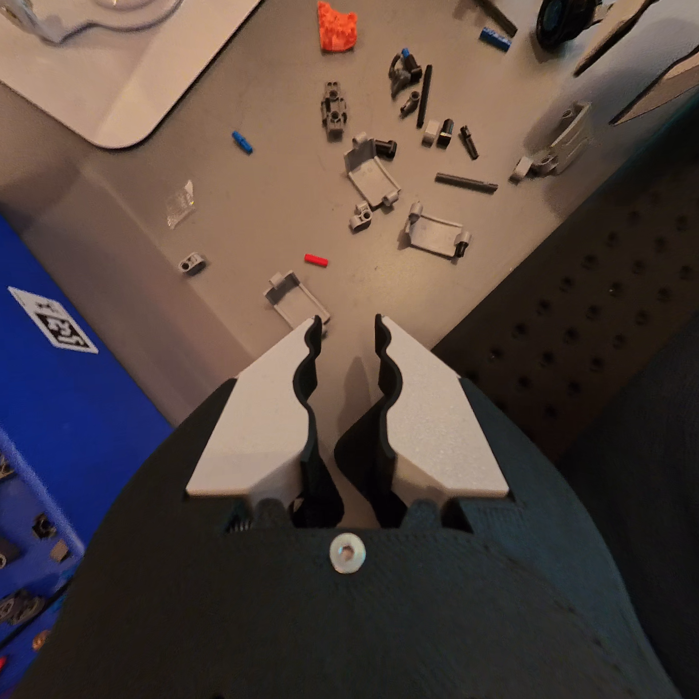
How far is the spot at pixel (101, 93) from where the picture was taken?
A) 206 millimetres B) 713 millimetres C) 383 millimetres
A) 206 millimetres

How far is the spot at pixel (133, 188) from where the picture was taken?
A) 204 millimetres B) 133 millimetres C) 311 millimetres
A) 204 millimetres

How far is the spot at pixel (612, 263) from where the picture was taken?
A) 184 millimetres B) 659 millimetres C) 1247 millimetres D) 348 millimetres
A) 184 millimetres

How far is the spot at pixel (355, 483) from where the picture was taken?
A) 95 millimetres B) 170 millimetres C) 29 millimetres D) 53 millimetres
B) 170 millimetres

